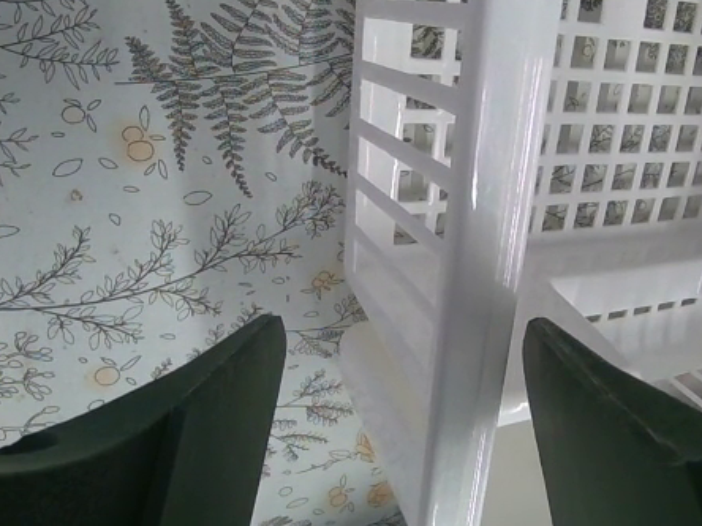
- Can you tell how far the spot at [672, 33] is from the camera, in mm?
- ~279 mm
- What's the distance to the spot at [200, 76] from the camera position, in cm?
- ~22.8 cm
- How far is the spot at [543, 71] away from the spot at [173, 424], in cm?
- ~8.4 cm
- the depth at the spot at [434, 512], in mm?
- ~143 mm
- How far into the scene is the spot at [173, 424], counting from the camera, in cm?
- ~8.7 cm
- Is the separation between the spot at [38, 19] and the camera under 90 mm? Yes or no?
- No
